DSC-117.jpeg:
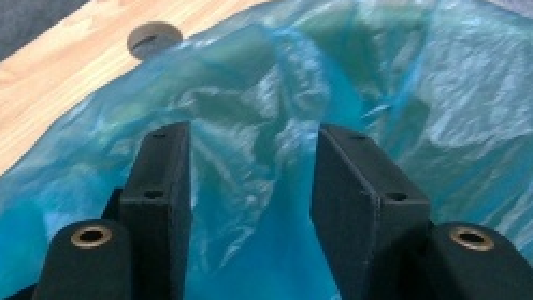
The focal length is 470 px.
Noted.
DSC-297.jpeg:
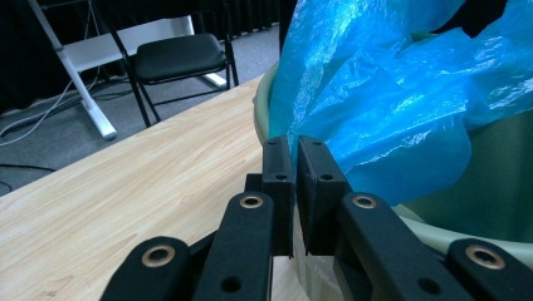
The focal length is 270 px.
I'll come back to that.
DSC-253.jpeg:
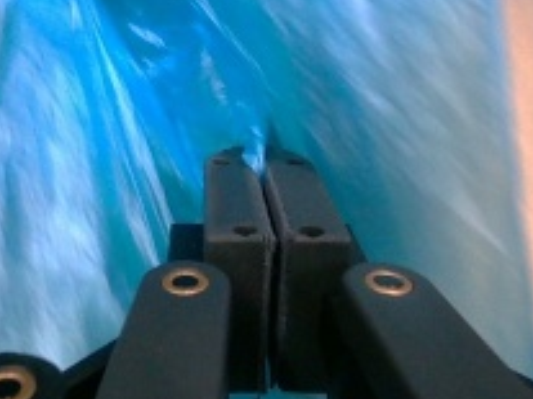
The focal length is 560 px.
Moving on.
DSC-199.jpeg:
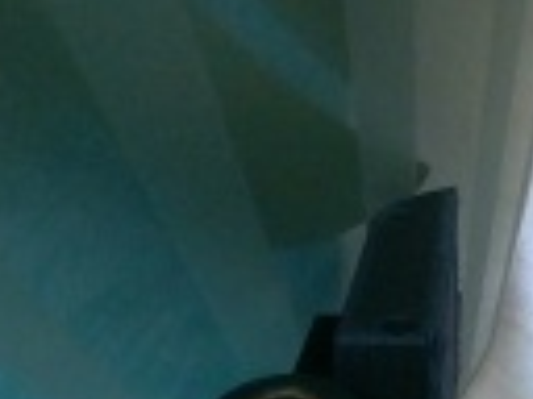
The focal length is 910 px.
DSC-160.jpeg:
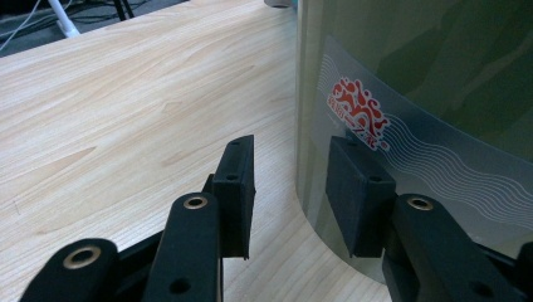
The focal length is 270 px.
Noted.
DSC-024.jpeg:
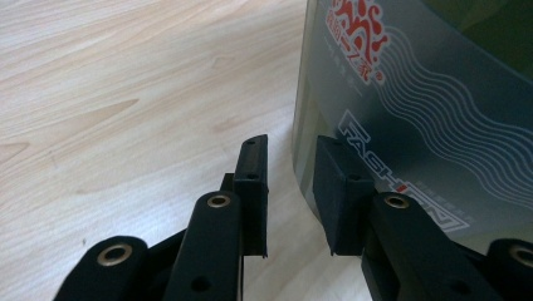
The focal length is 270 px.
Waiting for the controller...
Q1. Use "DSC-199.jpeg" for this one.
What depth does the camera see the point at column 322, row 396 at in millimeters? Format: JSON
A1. {"answer_mm": 72}

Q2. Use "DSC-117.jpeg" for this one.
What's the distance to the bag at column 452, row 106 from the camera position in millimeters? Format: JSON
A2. {"answer_mm": 146}

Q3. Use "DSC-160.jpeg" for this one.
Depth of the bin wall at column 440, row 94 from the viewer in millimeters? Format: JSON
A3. {"answer_mm": 84}

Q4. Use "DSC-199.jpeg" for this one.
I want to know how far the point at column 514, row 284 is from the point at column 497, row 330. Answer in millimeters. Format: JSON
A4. {"answer_mm": 12}

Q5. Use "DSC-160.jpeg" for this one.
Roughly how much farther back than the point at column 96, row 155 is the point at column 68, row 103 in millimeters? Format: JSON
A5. {"answer_mm": 38}

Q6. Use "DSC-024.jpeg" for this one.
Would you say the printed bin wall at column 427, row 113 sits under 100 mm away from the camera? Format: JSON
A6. {"answer": true}

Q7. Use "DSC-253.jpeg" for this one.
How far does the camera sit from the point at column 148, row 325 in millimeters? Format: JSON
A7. {"answer_mm": 64}

